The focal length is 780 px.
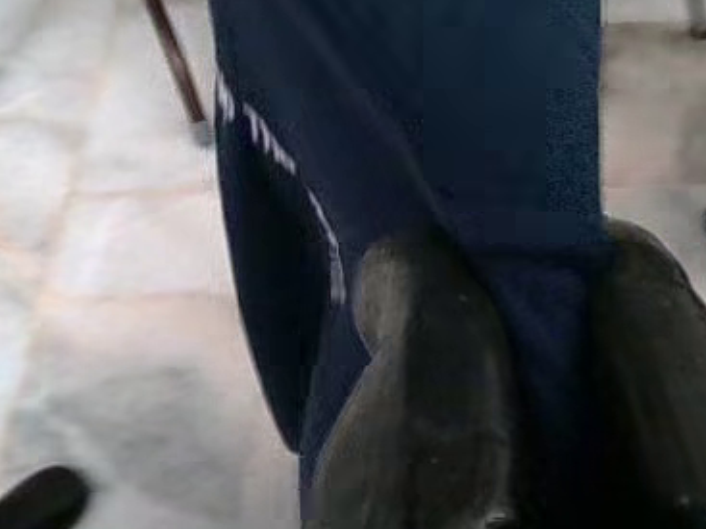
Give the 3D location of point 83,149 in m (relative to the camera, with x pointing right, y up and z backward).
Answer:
(-0.329, 0.141, -0.993)

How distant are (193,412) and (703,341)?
794mm

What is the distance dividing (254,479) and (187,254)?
0.925 ft

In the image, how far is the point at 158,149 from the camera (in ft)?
3.267

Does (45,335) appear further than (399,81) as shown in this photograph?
Yes

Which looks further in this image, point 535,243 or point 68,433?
point 68,433

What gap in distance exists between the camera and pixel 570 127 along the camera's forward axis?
80mm

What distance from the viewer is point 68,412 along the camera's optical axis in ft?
2.670

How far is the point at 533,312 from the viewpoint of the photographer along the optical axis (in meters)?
0.070

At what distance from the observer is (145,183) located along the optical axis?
969mm

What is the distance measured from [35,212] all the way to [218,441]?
0.365 m

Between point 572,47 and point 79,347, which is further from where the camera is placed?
point 79,347

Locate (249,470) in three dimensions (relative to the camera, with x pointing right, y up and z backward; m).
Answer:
(-0.103, -0.208, -0.785)

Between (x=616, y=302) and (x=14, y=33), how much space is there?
1.166m

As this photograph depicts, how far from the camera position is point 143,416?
81.3 centimetres

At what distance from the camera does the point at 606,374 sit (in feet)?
0.205

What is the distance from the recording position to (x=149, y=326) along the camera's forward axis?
87.1 cm

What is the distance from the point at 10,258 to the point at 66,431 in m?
0.228

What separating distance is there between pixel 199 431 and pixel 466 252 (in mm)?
770

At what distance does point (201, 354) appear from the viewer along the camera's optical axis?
0.853m

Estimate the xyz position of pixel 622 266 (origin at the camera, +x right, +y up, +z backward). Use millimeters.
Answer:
(26, 0, -72)
